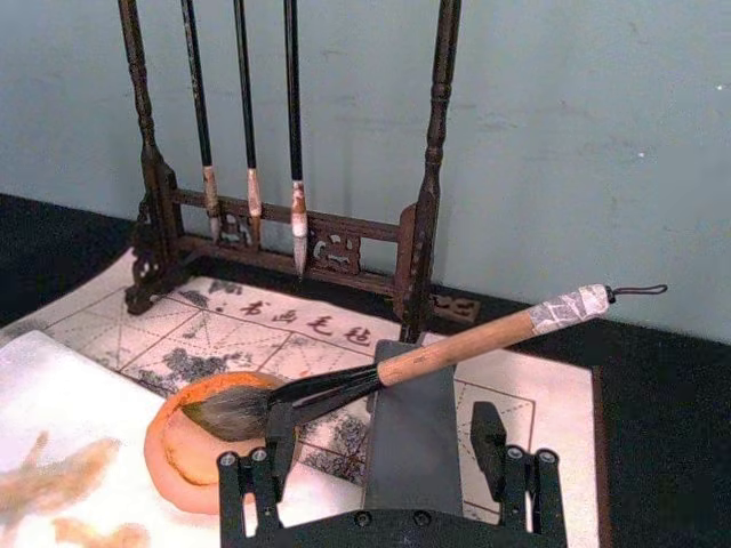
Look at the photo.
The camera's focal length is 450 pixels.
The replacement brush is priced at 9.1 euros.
Is the spot at x=468, y=494 nearer to the point the photo was taken from than the spot at x=689, y=403? (yes/no)
yes
Which is nearer to us in this shot, the spot at x=102, y=58 or the grey block near x=410, y=440? Answer in a sentence.
The grey block near x=410, y=440 sits closer.
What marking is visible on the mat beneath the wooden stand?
Grid lines and Chinese characters
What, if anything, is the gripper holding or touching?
The gripper appears to be touching a large brush with a wooden handle.
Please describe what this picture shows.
The picture shows a black robotic gripper at a large brush whose tip rests over an orange dish, with a printed mat, a sheet of painted white paper, and three brushes hanging from a dark wooden stand against a plain wall.
depth of the spot at x=22, y=356
Answer in inches. Tell me briefly.
Depth: 13.7 inches.
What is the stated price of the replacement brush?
The stated price of the replacement brush is 9.1 euros.
